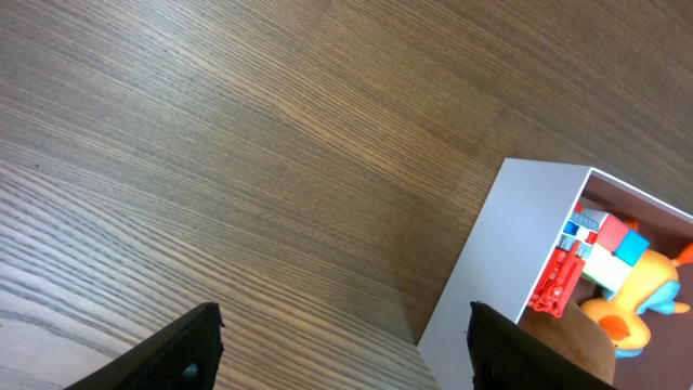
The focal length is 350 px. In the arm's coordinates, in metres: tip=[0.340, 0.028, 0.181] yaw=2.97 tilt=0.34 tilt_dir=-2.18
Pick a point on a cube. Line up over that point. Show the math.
Cube: pixel (633, 245)
Going straight down, the gripper lands at: (309, 203)
Offset right in the picture ≈ 0.255 m
Offset up in the picture ≈ -0.030 m
Picture right, in the arm's axes = (cos(yaw), sin(yaw)) = (cos(2.97), sin(2.97)) = (-0.985, 0.171)
Picture up, in the arm's axes = (-sin(yaw), cos(yaw)) = (-0.171, -0.985)
Move = offset right · picture right + offset up · picture up = 0.255 · (-0.985, 0.171) + (-0.030) · (-0.171, -0.985) = (-0.246, 0.073) m
Target = tip + move = (0.340, 0.028) + (-0.246, 0.073) = (0.094, 0.101) m
Distance to move = √((-0.246)² + 0.073²) = 0.257 m
Already lined up (within 0.02 m)? 0.257 ≥ 0.02, so no
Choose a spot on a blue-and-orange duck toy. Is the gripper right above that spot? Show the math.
Blue-and-orange duck toy: pixel (648, 291)
Going straight down, the gripper lands at: (309, 203)
Offset right in the picture ≈ 0.283 m
Offset up in the picture ≈ -0.075 m
Picture right, in the arm's axes = (cos(yaw), sin(yaw)) = (cos(2.97), sin(2.97)) = (-0.985, 0.171)
Picture up, in the arm's axes = (-sin(yaw), cos(yaw)) = (-0.171, -0.985)
Move = offset right · picture right + offset up · picture up = 0.283 · (-0.985, 0.171) + (-0.075) · (-0.171, -0.985) = (-0.266, 0.122) m
Target = tip + move = (0.340, 0.028) + (-0.266, 0.122) = (0.074, 0.150) m
Distance to move = √((-0.266)² + 0.122²) = 0.293 m
Lined up (within 0.02 m)? 0.293 ≥ 0.02, so no
